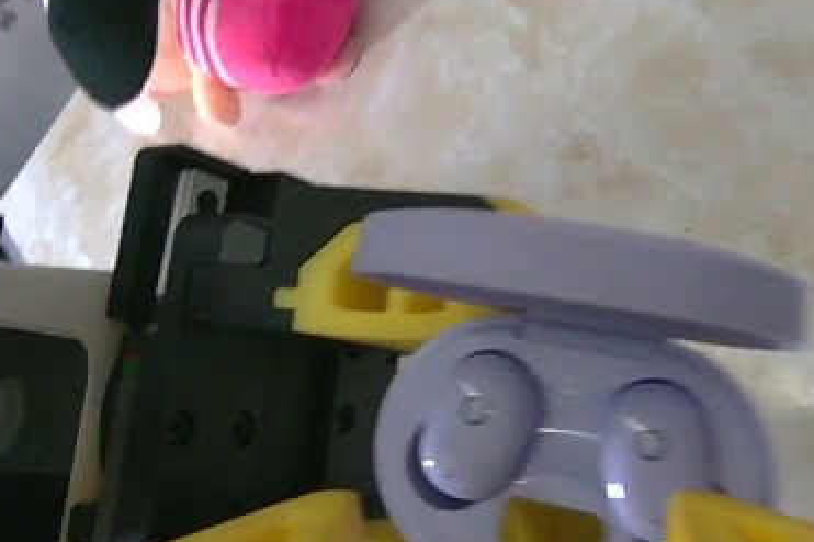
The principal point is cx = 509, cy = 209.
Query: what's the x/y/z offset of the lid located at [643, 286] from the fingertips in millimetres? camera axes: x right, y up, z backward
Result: (14, 27, 0)
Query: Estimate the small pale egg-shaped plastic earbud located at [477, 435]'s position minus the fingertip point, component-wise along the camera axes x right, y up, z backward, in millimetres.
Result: (-5, 3, -31)
